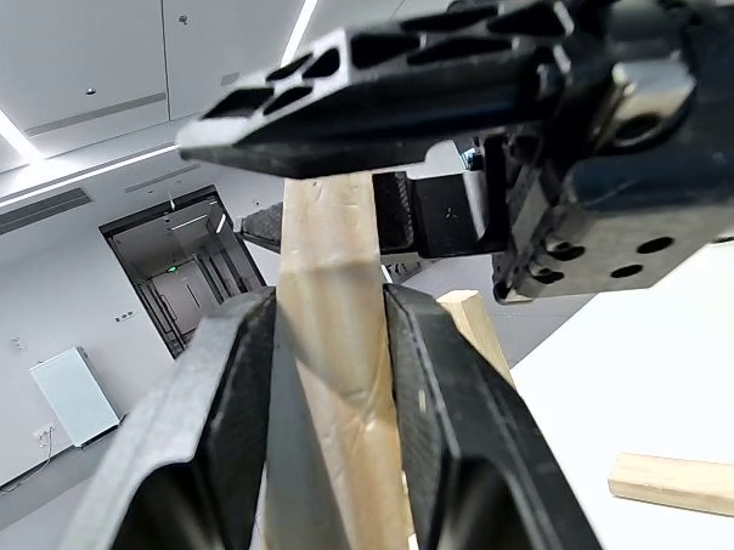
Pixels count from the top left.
Please report how much more distance separates the camera from pixel (401, 251) than from pixel (684, 226).
Answer: around 70 millimeters
Please report how much more distance separates the camera from pixel (333, 272) than from pixel (526, 55).
Answer: around 28 millimeters
Please report how much more distance separates the camera from pixel (325, 244) than from pixel (402, 134).
Answer: around 29 millimeters
How far does pixel (325, 244) sit from pixel (402, 134)?
Answer: around 39 millimeters
Depth estimate for pixel (608, 166), please.
Answer: around 69 millimeters
